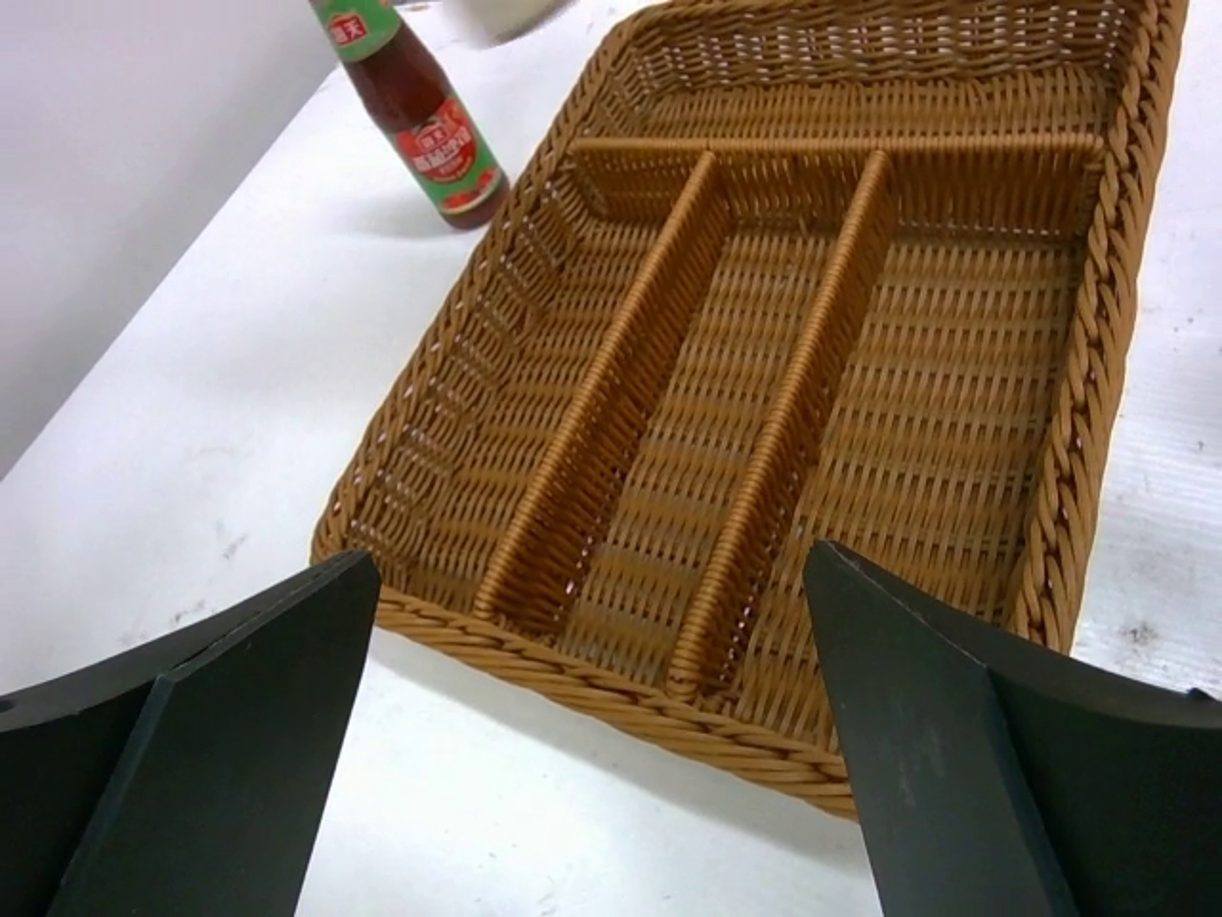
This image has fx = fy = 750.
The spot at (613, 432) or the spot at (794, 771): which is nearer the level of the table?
The spot at (613, 432).
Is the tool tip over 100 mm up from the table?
Yes.
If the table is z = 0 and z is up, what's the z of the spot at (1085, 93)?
15 mm.
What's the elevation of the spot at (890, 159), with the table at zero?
57 mm.
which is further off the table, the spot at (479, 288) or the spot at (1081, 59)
The spot at (479, 288).
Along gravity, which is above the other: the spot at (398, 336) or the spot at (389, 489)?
The spot at (389, 489).
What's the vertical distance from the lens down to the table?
302 mm.
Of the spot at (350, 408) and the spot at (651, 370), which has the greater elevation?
The spot at (651, 370).
